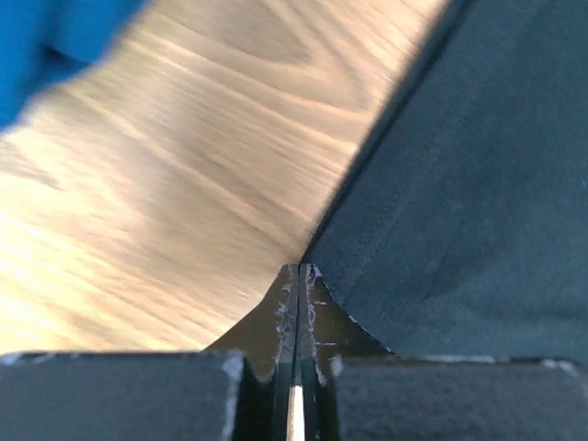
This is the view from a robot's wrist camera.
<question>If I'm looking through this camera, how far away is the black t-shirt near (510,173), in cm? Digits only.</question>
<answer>14.9</answer>
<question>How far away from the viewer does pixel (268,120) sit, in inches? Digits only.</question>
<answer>5.6</answer>
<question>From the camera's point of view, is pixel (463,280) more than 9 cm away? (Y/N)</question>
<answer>Y</answer>
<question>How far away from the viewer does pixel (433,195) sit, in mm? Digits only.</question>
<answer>150</answer>
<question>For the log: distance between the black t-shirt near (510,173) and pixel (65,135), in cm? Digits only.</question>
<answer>14.3</answer>
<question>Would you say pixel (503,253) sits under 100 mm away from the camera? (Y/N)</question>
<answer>N</answer>
